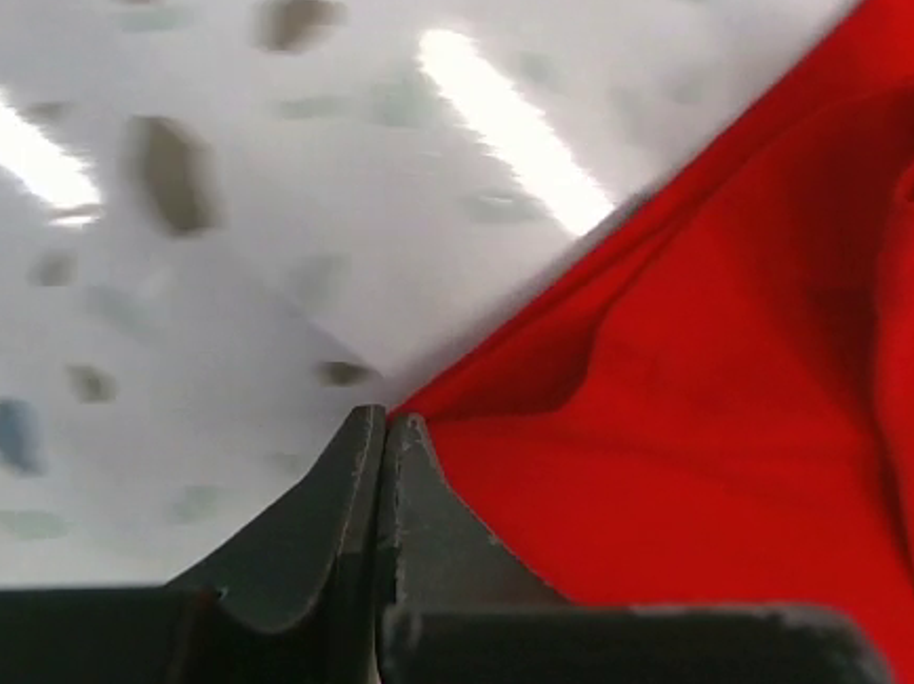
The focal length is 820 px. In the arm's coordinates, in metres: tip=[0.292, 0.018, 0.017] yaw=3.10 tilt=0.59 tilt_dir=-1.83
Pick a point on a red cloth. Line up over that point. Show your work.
Red cloth: pixel (809, 381)
Spot straight below the gripper: (383, 411)
Gap right in the picture ≈ 0.086 m
Gap up in the picture ≈ 0.003 m
Picture right, in the arm's axes = (cos(yaw), sin(yaw)) = (cos(3.10), sin(3.10)) = (-0.999, 0.042)
Picture up, in the arm's axes = (-sin(yaw), cos(yaw)) = (-0.042, -0.999)
Move = gap right · picture right + gap up · picture up = 0.086 · (-0.999, 0.042) + 0.003 · (-0.042, -0.999) = (-0.086, 0.001) m
Goal = tip + move = (0.292, 0.018) + (-0.086, 0.001) = (0.206, 0.019) m
Distance to move = √((-0.086)² + 0.001²) = 0.086 m
Lined up before the move (within 0.02 m)? 0.086 ≥ 0.02, so no
